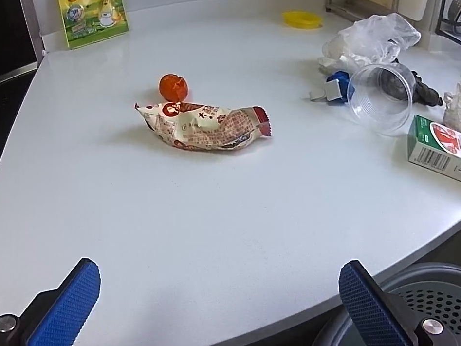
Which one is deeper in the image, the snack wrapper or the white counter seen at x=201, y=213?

The snack wrapper

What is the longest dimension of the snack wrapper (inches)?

4.3 in

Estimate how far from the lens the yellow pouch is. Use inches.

18.1 in

